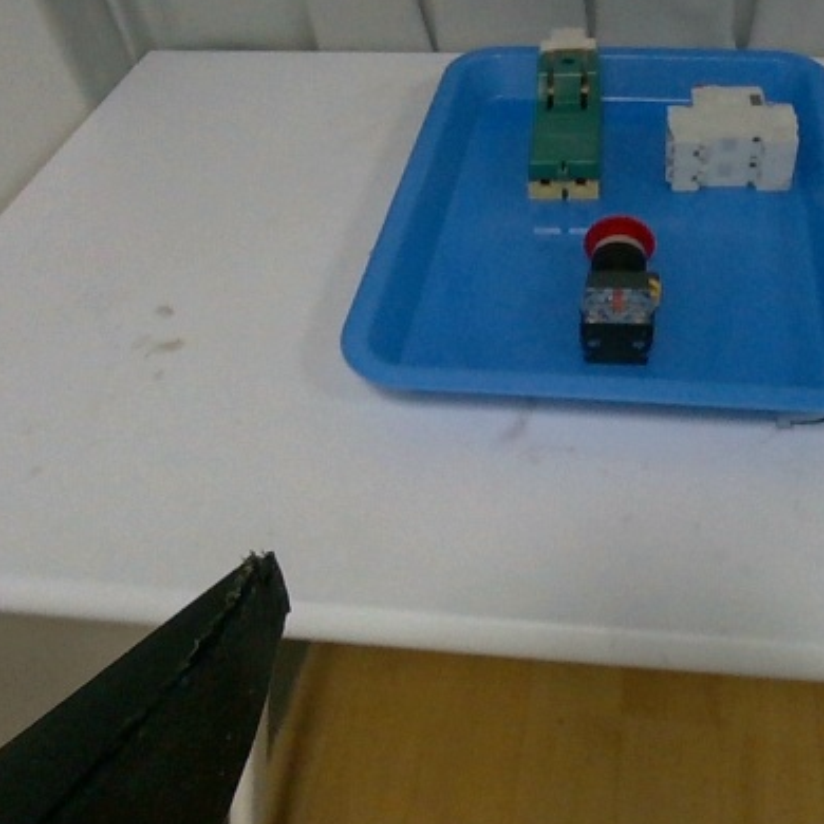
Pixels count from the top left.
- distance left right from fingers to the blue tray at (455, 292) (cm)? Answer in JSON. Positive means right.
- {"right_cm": -5.3}
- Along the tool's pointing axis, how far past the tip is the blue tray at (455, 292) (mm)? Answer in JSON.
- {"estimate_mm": 358}
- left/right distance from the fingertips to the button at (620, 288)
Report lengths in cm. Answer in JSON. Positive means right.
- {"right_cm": 3.3}
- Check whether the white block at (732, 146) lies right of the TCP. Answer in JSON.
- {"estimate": true}
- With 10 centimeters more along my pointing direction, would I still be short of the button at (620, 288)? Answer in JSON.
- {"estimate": true}
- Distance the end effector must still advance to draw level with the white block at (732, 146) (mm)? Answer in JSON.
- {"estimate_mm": 429}
